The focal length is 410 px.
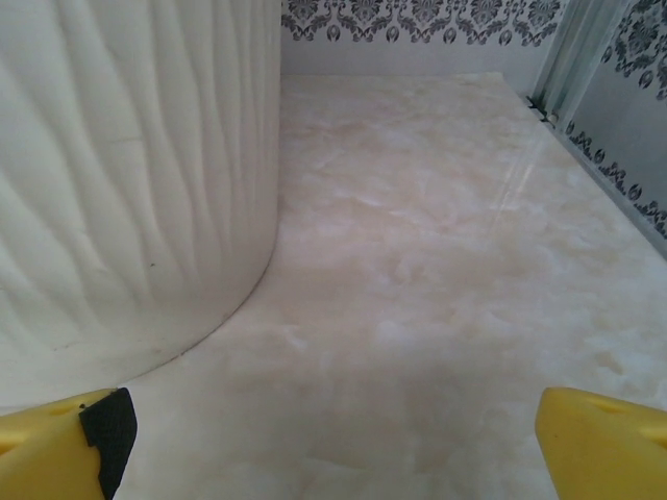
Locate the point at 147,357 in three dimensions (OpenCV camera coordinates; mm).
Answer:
(-81, 45, 176)

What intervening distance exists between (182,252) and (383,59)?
1.182 feet

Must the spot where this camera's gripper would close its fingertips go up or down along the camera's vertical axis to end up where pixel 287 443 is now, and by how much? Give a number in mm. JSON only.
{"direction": "down", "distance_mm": 43}

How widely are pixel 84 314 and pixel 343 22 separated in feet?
1.214

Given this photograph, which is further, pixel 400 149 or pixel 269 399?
pixel 400 149

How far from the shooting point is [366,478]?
162 millimetres

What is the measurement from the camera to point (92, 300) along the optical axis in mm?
135

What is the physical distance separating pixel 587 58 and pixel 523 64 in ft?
0.197

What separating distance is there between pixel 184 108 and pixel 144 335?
9.3cm

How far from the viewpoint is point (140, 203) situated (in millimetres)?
120

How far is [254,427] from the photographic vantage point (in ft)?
0.570

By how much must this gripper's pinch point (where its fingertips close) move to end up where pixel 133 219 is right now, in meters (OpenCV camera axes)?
(-0.060, -0.046, 0.029)

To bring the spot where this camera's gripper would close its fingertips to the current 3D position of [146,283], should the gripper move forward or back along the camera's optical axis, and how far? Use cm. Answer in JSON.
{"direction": "forward", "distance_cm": 5.0}

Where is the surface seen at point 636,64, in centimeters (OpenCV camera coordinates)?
(27.2, -17.1, 36.5)

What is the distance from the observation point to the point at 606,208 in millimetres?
295

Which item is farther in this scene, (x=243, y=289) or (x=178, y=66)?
(x=243, y=289)

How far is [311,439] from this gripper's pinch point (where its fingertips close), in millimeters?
89

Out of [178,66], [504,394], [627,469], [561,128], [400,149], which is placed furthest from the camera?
[561,128]

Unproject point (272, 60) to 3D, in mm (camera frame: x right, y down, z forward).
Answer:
(-23, -71, 150)

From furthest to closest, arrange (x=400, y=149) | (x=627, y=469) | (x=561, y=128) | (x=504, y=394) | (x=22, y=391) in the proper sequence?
(x=561, y=128) > (x=400, y=149) > (x=504, y=394) > (x=22, y=391) > (x=627, y=469)

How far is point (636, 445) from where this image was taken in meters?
0.066

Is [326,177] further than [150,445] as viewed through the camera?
Yes

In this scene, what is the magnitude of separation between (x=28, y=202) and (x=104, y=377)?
0.326ft

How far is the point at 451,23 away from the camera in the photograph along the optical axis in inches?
16.05

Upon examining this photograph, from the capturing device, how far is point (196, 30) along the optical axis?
0.359 ft

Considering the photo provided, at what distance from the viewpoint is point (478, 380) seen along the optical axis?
0.637ft

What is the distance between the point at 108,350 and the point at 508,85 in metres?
0.451
